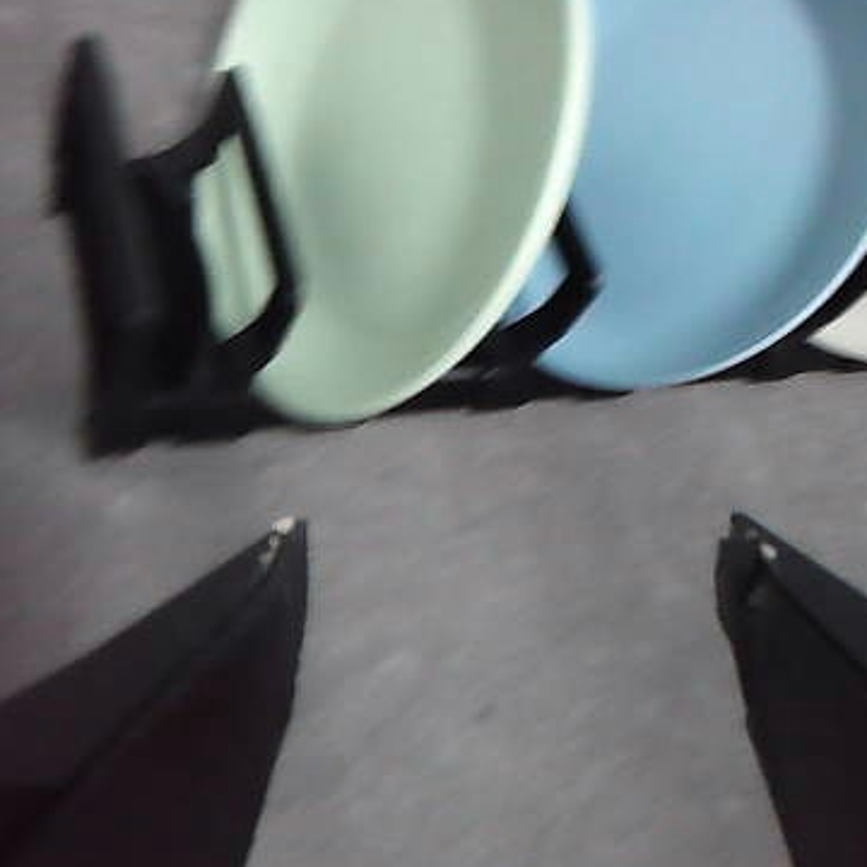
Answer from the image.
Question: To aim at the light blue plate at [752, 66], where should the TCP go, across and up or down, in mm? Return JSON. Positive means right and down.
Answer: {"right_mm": 95, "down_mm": -19}

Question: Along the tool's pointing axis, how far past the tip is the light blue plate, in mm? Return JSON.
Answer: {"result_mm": 335}

